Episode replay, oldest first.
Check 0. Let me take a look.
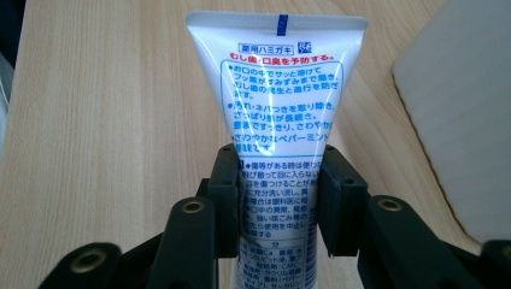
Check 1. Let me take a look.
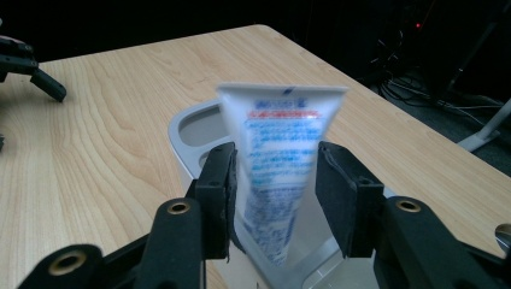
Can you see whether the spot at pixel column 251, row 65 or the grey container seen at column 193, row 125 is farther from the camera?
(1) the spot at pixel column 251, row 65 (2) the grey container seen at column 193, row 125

1

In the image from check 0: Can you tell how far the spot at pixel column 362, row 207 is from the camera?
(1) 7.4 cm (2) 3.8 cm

1

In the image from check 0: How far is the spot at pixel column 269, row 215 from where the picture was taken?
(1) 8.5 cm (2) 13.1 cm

1

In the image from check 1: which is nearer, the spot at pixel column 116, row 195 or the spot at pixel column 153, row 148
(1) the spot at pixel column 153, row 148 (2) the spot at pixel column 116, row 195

2

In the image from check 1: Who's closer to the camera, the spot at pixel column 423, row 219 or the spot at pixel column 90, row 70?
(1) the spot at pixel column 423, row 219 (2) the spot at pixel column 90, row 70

1

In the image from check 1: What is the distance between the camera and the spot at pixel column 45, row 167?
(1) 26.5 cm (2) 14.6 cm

1

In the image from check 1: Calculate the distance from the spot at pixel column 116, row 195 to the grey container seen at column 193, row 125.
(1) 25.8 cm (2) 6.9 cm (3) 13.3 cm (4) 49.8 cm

3

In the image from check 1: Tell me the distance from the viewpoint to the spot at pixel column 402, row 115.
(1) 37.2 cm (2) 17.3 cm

1

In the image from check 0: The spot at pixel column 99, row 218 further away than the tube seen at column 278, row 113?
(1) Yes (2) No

1

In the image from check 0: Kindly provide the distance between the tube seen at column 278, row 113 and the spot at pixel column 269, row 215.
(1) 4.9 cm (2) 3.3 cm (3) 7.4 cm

2

